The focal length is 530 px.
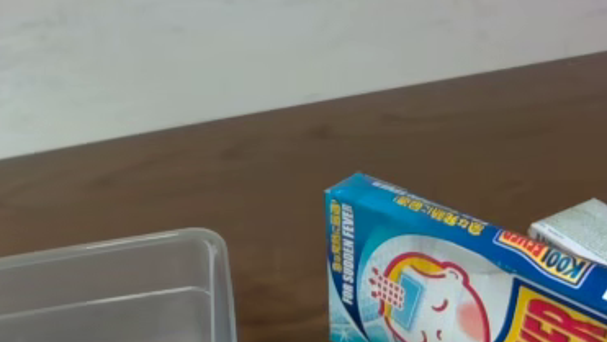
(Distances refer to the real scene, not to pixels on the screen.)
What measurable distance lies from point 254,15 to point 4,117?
29.9 cm

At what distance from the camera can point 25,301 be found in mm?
242

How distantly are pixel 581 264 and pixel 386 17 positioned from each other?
0.423m

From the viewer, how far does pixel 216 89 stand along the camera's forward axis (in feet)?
1.911

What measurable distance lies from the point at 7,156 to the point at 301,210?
0.377 m

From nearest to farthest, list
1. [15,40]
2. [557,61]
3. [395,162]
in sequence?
[395,162], [15,40], [557,61]

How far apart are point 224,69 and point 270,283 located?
0.957 ft

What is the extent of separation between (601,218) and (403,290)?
0.163m

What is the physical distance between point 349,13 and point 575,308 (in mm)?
432

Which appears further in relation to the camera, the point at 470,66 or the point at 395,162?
the point at 470,66

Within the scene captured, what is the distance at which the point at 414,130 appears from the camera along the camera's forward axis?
1.747ft

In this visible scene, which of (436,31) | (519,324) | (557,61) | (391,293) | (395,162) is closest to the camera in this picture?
(519,324)

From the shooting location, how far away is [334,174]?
476mm

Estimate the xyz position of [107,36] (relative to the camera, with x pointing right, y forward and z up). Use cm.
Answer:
(-20.4, 53.8, 13.9)

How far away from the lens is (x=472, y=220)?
22.5 cm

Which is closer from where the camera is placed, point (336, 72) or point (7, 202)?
point (7, 202)

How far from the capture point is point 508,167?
1.504 ft

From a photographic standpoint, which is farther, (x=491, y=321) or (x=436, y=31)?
(x=436, y=31)

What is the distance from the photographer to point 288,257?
380mm

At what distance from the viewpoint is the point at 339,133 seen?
0.546 meters

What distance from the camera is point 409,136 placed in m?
0.523

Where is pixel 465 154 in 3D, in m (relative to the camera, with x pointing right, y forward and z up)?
(0.139, 0.484, 0.013)

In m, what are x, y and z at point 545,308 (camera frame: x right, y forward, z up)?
(0.086, 0.199, -0.050)
